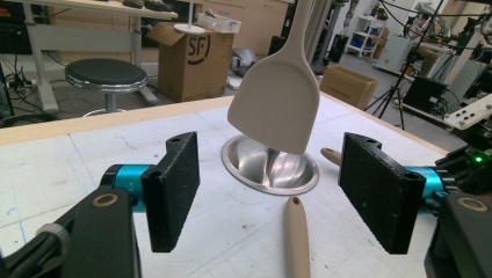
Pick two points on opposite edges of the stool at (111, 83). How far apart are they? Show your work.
Physical size ~ 25.5 cm
Edge pixels: (82, 88), (146, 78)
Apparent size = sqrt((146 - 82)**2 + (88 - 78)**2) = 65 px
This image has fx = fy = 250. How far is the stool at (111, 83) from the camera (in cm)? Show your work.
Distance = focal length * physical size / apparent size = 250 * 25.5 / 65 = 98.1 cm
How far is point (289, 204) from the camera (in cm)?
29.2
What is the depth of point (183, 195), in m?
0.087
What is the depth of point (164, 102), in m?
1.854
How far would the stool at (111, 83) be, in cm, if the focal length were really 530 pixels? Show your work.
Distance = focal length * physical size / apparent size = 530 * 25.5 / 65 = 207.9 cm
